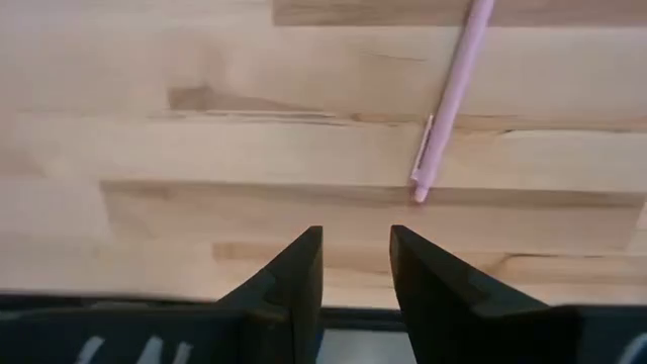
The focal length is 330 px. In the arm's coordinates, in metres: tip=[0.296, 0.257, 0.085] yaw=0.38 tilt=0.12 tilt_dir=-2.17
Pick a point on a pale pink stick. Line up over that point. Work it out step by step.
Pale pink stick: pixel (452, 96)
Spot straight below the gripper: (363, 149)
Offset right in the picture ≈ 0.046 m
Offset up in the picture ≈ 0.031 m
Picture right, in the arm's axes = (cos(yaw), sin(yaw)) = (cos(0.38), sin(0.38)) = (0.929, 0.371)
Picture up, in the arm's axes = (-sin(yaw), cos(yaw)) = (-0.371, 0.929)
Move = offset right * picture right + offset up * picture up = 0.046 * (0.929, 0.371) + 0.031 * (-0.371, 0.929) = (0.031, 0.046) m
New position = tip + move = (0.296, 0.257) + (0.031, 0.046) = (0.327, 0.303) m
Length of the move = sqrt(0.031^2 + 0.046^2) = 0.055 m
Lined up to begin with (within 0.02 m)? 0.055 >= 0.02, so no
